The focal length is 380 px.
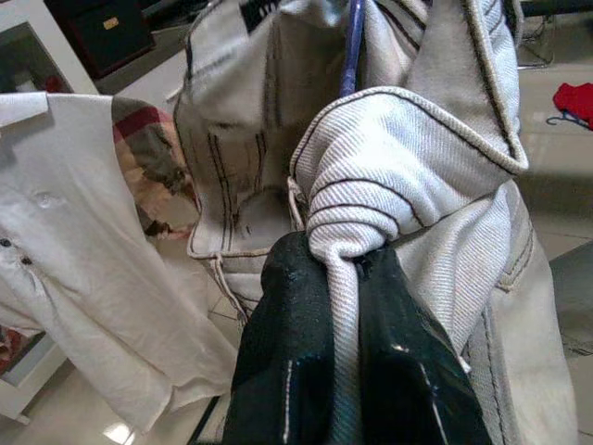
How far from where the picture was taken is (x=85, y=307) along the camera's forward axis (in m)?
0.535

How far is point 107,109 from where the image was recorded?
0.387 metres

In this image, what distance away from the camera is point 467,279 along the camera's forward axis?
0.097m

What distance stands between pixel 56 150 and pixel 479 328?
44.6 cm

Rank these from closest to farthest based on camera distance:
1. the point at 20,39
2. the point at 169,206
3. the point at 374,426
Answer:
the point at 374,426 < the point at 169,206 < the point at 20,39

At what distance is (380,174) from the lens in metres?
0.083

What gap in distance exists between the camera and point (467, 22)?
98 millimetres

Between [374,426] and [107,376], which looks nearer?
[374,426]

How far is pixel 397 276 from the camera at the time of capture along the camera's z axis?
69 mm

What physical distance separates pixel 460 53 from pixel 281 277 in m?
0.079

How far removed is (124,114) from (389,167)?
386mm

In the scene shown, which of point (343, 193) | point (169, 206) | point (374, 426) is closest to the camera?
point (374, 426)

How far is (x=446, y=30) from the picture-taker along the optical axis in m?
0.101

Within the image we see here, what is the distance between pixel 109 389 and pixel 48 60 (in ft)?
2.595

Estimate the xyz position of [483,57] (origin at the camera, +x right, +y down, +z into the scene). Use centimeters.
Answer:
(4.8, -4.4, 9.7)

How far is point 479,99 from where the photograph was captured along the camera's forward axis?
10.0 centimetres

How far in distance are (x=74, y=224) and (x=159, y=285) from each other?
149 millimetres

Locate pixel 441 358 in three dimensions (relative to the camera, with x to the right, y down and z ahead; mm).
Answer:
(23, 21, 59)

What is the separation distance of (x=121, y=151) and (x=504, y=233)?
0.420 m

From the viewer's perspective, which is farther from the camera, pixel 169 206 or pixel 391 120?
pixel 169 206

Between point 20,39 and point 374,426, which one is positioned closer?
point 374,426

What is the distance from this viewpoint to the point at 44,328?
0.521 metres

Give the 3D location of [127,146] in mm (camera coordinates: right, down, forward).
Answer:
(-194, -90, 419)
